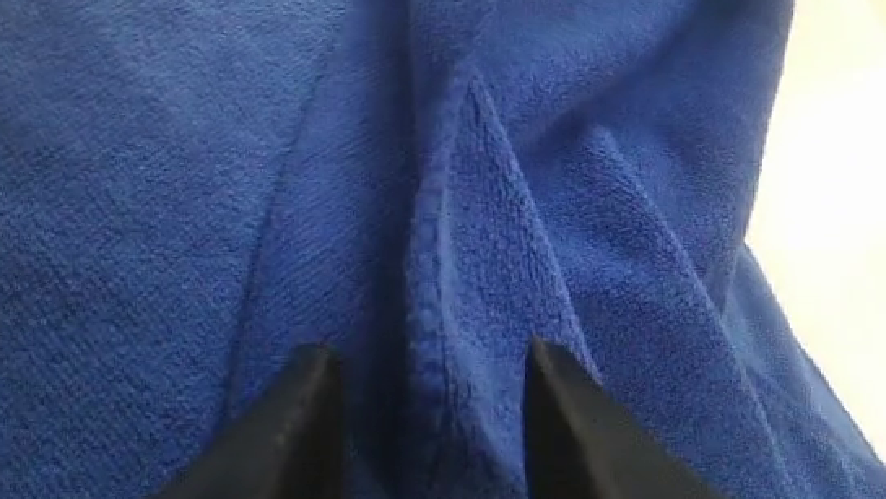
wrist cam says up or down from the tool axis for the blue towel at pixel [259, 95]? -> Up.
Checking alignment with the blue towel at pixel [259, 95]: does the arm go left or right? -> Left.
How far ahead along the tool axis is the blue towel at pixel [259, 95] from the TCP, in cm? Roughly is fine. -> 5 centimeters.
